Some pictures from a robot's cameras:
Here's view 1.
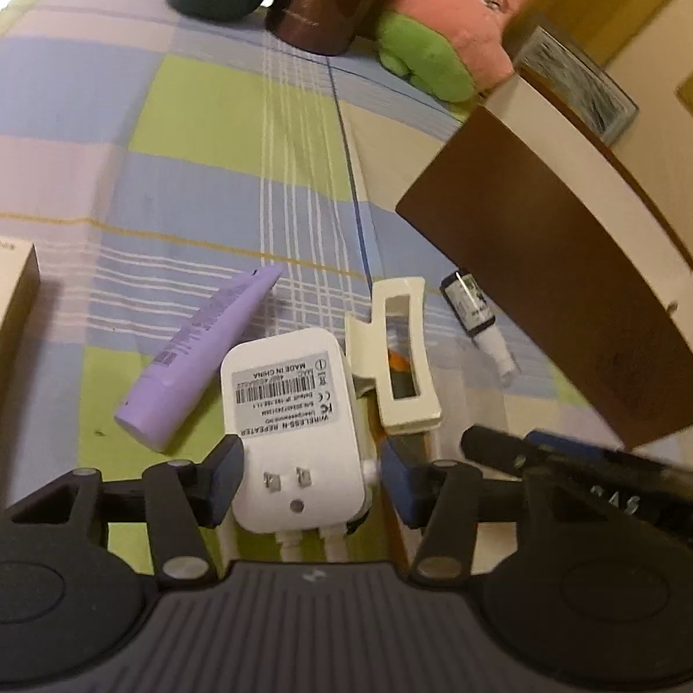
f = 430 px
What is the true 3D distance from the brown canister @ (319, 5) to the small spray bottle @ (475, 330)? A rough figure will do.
38 cm
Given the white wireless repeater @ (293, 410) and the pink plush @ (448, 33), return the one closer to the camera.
the white wireless repeater
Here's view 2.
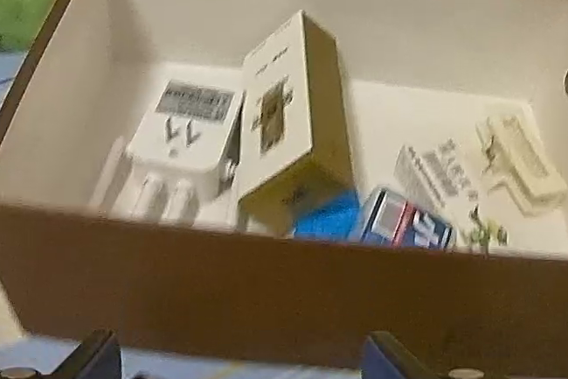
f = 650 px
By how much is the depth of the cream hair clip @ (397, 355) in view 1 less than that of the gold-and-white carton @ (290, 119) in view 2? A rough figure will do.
14 cm
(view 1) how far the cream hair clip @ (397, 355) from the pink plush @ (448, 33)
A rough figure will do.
40 cm
